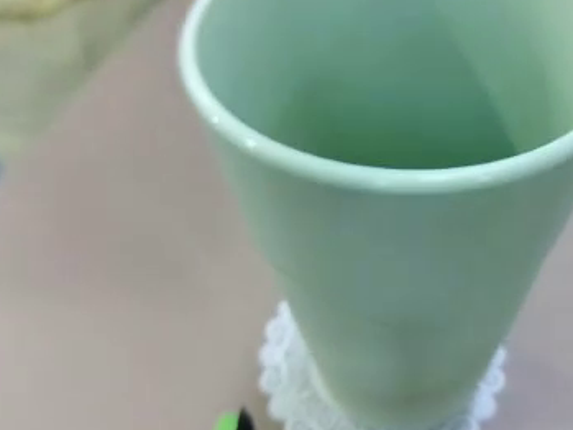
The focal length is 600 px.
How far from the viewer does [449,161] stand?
17.4 centimetres

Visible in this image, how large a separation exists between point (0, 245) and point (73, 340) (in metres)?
0.080

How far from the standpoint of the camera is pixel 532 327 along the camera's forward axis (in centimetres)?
22.9

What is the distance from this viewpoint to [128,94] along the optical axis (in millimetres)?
354

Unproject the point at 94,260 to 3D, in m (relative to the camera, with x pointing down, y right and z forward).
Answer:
(0.022, -0.094, 0.282)

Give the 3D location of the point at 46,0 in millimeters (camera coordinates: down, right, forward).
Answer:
(-185, -215, 477)

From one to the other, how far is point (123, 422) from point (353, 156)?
14.6cm

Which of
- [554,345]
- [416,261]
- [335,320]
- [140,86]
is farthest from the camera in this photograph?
[140,86]

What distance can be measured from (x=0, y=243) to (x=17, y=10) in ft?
0.872

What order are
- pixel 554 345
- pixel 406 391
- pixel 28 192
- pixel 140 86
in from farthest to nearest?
1. pixel 140 86
2. pixel 28 192
3. pixel 554 345
4. pixel 406 391

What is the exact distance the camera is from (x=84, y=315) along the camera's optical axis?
26.4cm

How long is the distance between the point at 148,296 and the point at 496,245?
199 mm

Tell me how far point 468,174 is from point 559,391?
171 millimetres

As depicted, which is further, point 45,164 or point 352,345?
point 45,164

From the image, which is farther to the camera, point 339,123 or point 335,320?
point 339,123

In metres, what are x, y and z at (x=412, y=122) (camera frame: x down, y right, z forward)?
(-0.027, 0.036, 0.167)

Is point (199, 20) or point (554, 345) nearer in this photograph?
point (199, 20)

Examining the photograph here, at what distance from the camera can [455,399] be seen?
0.185m

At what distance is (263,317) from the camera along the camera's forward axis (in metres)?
0.251

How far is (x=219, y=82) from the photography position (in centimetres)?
11.8

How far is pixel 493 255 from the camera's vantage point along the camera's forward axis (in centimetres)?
9.8

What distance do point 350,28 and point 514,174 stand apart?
7.8cm

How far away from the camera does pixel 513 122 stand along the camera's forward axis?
15.0 centimetres
